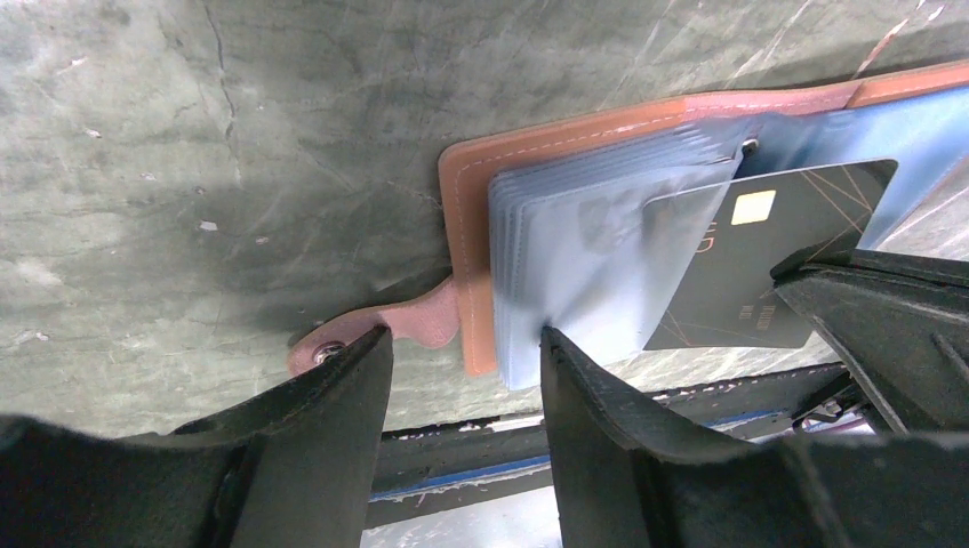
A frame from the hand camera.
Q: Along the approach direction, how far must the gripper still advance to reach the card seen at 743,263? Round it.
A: Projected onto the approach axis, the distance from the fingertips to the card seen at 743,263 comes to 0.01 meters.
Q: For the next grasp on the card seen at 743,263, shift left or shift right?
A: In this image, the card seen at 743,263 sits on the gripper's right.
